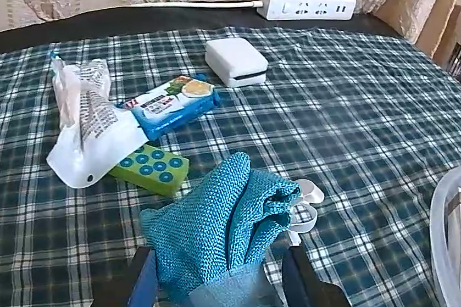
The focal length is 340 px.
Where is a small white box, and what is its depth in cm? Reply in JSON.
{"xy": [234, 59], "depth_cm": 33.0}
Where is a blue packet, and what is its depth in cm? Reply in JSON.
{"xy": [182, 99], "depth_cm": 28.3}
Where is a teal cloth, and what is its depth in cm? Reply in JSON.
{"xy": [225, 223], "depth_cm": 11.5}
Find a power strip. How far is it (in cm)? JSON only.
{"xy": [283, 5], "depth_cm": 47.6}
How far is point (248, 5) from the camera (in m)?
0.471
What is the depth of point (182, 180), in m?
0.242
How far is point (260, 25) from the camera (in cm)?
46.3
